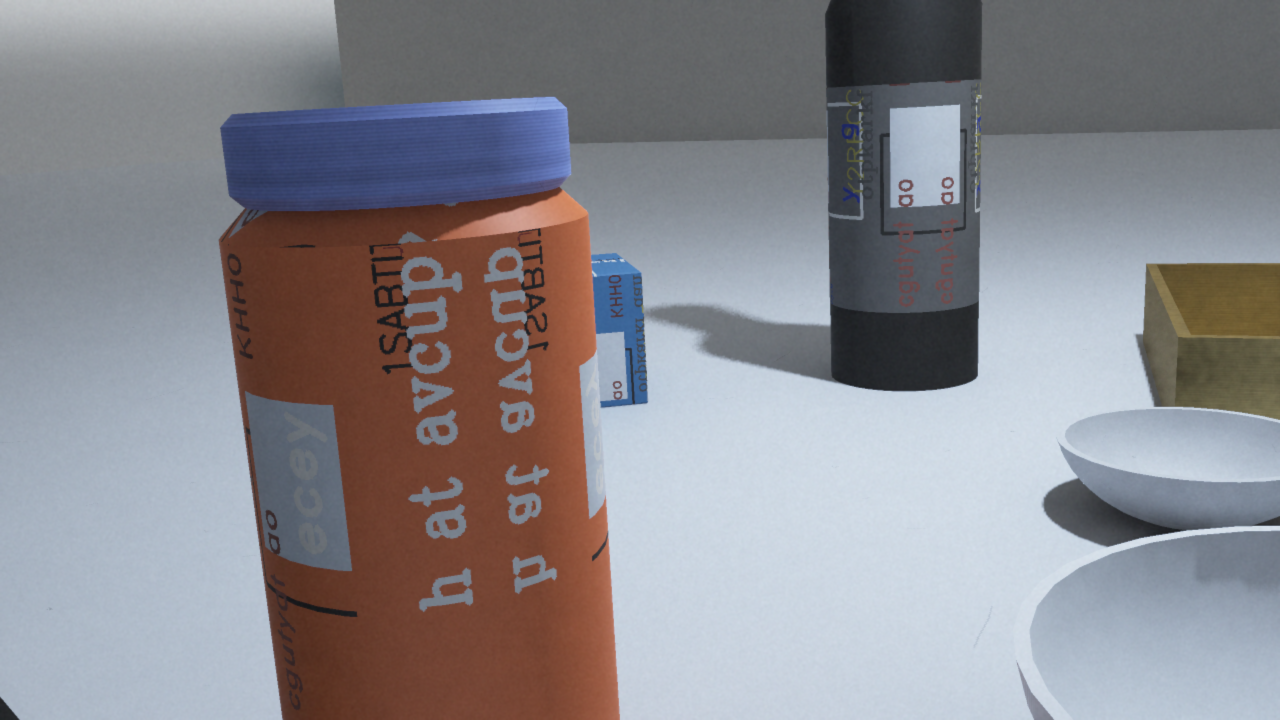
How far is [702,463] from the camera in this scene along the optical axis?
1.588 ft

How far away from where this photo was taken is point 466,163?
0.175m

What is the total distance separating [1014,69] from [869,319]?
2.829 metres

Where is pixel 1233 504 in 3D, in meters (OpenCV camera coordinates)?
(0.185, 0.045, 0.361)

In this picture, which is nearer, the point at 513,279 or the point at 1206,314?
the point at 513,279

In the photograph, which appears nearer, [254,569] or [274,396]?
[274,396]

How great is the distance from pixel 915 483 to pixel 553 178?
0.964ft

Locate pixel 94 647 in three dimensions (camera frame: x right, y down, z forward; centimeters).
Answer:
(-16.1, 8.5, 34.3)

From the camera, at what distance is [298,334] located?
177 mm

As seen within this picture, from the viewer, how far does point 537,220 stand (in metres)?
0.183

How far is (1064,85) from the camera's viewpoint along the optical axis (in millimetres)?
3065

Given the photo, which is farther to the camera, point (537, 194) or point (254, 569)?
point (254, 569)

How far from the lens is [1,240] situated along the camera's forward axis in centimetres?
166.8

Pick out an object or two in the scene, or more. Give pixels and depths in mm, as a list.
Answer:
- jar (422, 410): 177 mm

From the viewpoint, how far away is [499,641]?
0.188 m

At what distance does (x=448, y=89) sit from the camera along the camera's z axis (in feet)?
15.702

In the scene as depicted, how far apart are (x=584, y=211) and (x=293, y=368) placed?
0.056 meters

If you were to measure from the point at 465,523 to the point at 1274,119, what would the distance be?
3043mm
